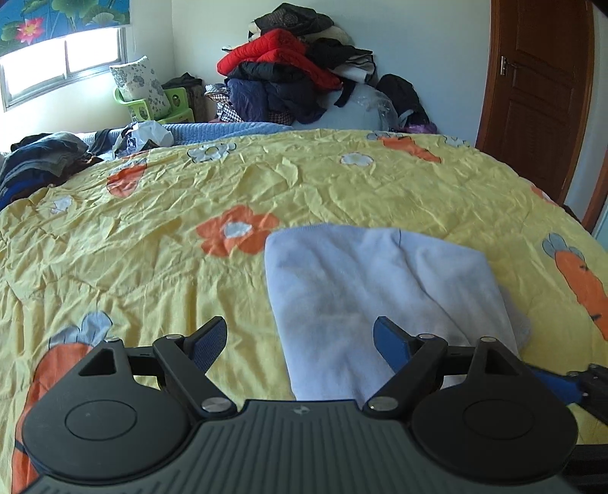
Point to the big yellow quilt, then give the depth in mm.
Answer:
[342,198], 379 mm

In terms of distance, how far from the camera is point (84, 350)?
0.186m

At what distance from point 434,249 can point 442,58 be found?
6.293 feet

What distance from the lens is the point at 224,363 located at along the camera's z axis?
191 mm

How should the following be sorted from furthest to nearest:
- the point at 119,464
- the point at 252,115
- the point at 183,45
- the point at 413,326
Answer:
1. the point at 183,45
2. the point at 252,115
3. the point at 413,326
4. the point at 119,464

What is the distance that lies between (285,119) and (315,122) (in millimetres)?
181

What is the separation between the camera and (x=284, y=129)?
0.633 m

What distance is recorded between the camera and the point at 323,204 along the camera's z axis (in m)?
0.368

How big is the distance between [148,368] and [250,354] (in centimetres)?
12.0

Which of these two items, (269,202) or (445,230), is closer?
(445,230)

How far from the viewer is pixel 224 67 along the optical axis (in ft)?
4.665

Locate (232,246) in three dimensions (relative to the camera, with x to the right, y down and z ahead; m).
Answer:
(-0.073, -0.007, 0.298)

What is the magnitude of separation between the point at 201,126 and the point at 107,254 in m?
0.550

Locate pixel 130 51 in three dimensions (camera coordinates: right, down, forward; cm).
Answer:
(-144.4, -171.0, 162.5)

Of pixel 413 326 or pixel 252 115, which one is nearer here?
pixel 413 326

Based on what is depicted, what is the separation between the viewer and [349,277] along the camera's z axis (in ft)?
0.745

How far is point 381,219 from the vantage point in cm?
34.0

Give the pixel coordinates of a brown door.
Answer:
[539,95]

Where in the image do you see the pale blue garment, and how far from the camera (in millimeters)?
(372,296), 210 millimeters

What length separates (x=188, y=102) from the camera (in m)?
1.967
